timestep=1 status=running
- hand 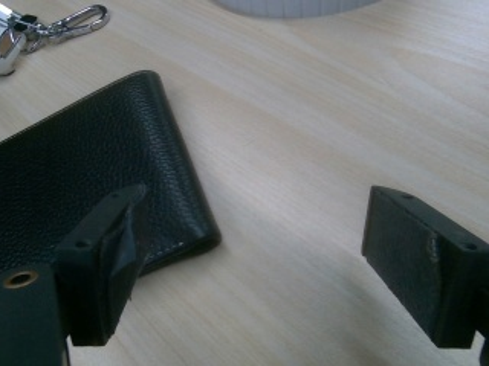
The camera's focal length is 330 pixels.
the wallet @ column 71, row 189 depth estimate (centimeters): 14.6
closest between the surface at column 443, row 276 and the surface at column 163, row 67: surface at column 443, row 276
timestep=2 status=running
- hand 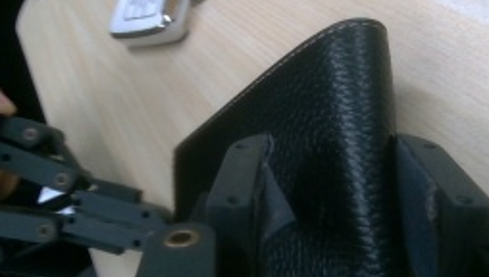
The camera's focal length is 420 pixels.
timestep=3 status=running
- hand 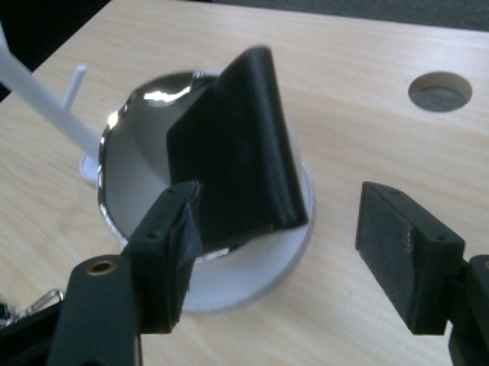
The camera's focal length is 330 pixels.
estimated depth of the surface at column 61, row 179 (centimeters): 37.2
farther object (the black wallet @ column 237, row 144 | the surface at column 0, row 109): surface at column 0, row 109
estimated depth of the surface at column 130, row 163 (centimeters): 24.3
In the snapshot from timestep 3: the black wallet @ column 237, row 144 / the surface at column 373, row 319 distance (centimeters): 14.7
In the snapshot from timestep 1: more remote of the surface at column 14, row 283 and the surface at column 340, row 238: surface at column 340, row 238
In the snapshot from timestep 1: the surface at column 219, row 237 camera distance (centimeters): 13.5
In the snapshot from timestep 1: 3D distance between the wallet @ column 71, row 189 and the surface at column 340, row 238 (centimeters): 11.9
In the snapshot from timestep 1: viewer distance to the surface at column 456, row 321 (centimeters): 7.0
